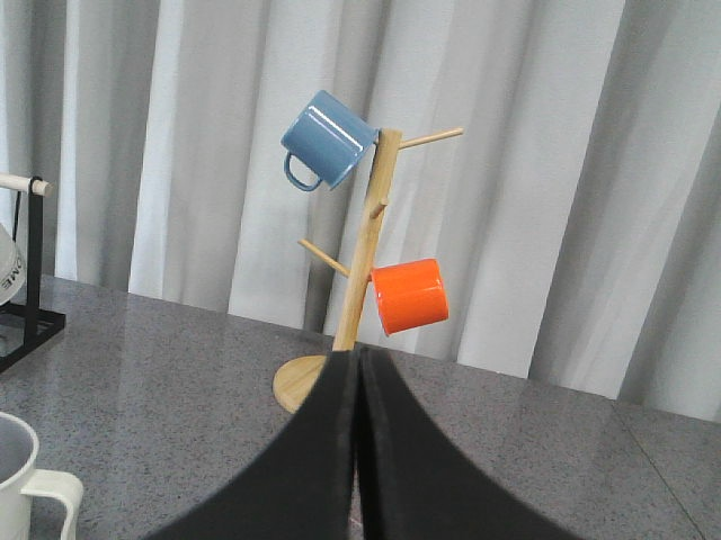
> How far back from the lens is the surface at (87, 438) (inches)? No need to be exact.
approximately 18 inches
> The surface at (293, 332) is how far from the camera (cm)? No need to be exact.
approximately 72 centimeters
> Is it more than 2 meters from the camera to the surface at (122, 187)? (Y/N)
N
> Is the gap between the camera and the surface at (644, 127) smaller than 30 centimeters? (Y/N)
N
